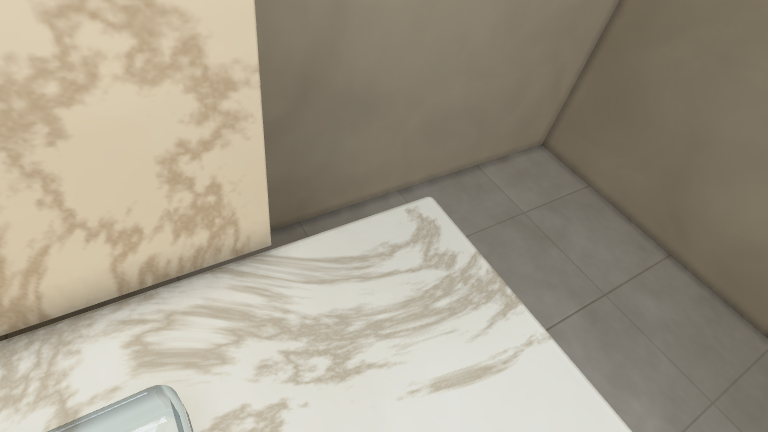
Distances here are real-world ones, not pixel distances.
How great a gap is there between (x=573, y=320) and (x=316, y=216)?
1.01m

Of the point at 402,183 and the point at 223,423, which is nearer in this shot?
the point at 223,423

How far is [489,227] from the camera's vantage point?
5.747ft

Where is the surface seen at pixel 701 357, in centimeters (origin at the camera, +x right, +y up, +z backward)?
(111.0, -49.5, -148.6)

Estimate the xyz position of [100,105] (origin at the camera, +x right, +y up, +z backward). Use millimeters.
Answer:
(-165, 64, -247)

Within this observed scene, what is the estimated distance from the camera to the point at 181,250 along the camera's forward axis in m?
0.36

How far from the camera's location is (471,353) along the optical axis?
38.0 centimetres

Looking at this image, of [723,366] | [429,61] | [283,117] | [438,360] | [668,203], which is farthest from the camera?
[668,203]

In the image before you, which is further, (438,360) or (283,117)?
(283,117)

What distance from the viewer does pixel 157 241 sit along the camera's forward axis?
0.34 m

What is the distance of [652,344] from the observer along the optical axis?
58.71 inches

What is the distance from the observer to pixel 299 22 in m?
1.06

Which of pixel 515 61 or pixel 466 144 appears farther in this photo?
pixel 466 144

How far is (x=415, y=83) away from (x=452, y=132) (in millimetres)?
367

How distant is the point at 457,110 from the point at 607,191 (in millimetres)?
874

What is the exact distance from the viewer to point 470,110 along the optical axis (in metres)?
1.68

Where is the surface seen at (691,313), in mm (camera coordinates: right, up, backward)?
(1165, -370, -1612)

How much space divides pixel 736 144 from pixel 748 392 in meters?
0.84

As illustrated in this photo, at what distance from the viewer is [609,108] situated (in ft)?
6.06

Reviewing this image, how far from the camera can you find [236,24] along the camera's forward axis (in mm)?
255

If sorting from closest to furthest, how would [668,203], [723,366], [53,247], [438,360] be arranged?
[53,247], [438,360], [723,366], [668,203]

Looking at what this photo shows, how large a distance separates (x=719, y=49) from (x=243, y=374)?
1823 millimetres

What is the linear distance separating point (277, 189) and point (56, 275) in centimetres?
113.1
